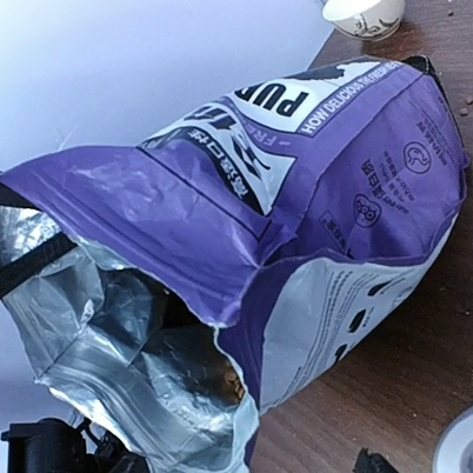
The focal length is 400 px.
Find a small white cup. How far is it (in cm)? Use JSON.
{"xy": [365, 12], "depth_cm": 40.6}
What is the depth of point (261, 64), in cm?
57.6
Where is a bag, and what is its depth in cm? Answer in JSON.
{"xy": [251, 239], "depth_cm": 13.8}
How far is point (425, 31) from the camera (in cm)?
41.0
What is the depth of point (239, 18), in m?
0.533
